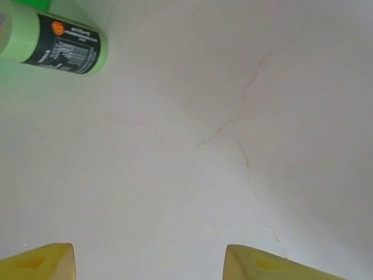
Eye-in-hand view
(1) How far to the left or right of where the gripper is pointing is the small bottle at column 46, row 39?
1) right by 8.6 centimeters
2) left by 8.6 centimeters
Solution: 2
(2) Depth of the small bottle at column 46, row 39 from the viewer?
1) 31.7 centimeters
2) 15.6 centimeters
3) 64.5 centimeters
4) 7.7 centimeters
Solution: 1
